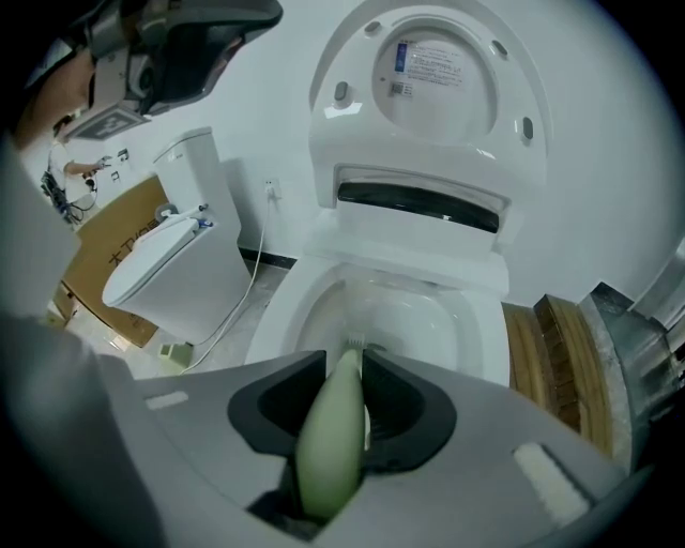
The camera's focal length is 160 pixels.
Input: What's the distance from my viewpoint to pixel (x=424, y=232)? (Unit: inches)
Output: 9.8 inches.
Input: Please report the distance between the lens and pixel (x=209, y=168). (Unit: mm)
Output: 380 millimetres.
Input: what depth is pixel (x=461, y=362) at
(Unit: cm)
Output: 21.2 centimetres.
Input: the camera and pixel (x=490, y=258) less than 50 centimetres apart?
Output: Yes.
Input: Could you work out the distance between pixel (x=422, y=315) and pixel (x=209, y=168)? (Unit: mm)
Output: 759 millimetres.
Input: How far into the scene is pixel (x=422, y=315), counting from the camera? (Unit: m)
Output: 0.340 metres.
